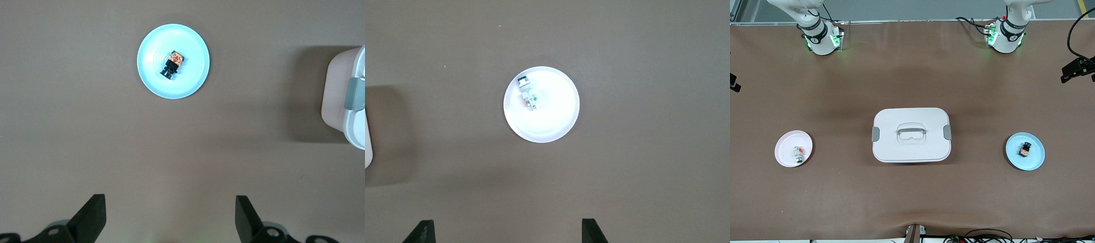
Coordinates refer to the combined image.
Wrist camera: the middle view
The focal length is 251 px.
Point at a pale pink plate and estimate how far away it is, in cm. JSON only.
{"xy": [561, 116], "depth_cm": 62.3}
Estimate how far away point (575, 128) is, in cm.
62.8
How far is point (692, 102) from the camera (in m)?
0.612
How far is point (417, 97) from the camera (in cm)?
62.9
